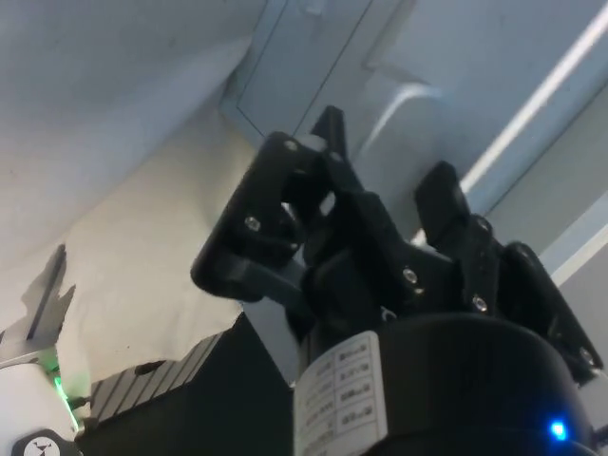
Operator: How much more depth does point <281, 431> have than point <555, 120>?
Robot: Estimated 79.7 centimetres.
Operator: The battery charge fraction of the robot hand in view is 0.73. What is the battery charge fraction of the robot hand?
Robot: The robot hand's battery charge fraction is 0.73.
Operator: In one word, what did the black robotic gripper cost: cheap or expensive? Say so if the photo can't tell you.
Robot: Unknown
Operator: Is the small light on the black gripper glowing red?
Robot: No, it's blue.
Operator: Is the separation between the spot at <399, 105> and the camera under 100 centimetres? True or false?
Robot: true
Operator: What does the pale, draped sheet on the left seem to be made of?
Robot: It seems to be made of fabric.
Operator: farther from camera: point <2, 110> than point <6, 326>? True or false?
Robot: false
